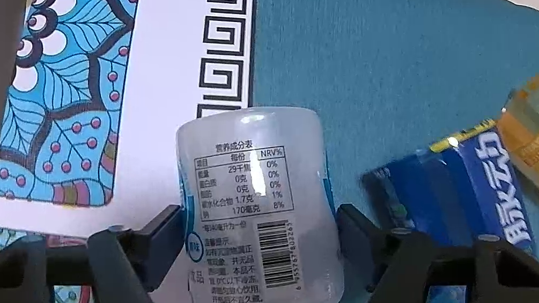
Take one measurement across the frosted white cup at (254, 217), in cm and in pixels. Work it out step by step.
Actual span ≈ 4.9 cm
Endpoints: (186, 223), (332, 211)
Span in pixels = sqrt((332 - 186)^2 + (223 - 211)^2) = 146 px
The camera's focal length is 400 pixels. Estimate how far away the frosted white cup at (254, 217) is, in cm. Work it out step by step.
Depth = focal length * actual span / span in pixels = 400 * 4.9 / 146 = 13.4 cm
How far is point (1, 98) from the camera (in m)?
0.359
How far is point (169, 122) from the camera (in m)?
0.191
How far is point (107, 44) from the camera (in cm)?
19.5
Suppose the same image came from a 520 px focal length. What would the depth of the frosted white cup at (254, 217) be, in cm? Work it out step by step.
Depth = focal length * actual span / span in pixels = 520 * 4.9 / 146 = 17.5 cm
